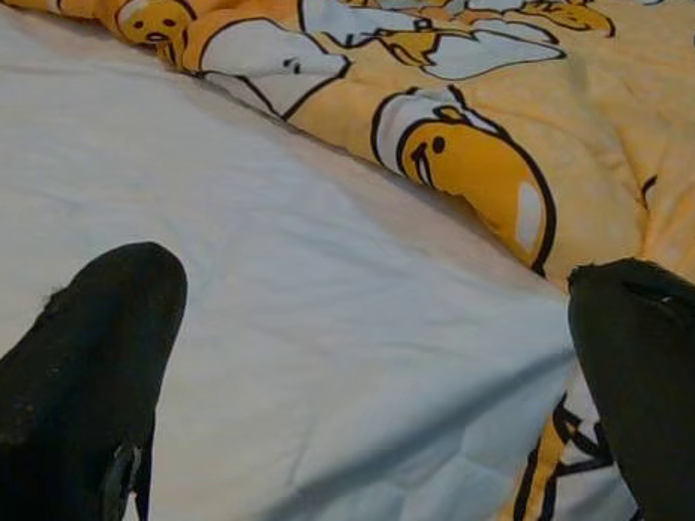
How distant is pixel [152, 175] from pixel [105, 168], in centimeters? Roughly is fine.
4cm
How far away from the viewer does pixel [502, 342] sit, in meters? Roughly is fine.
0.34m
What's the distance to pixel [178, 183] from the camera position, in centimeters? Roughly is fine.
43cm
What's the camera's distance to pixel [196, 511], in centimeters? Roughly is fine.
26cm
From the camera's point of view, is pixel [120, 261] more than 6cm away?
yes
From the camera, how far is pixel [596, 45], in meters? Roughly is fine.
0.64m
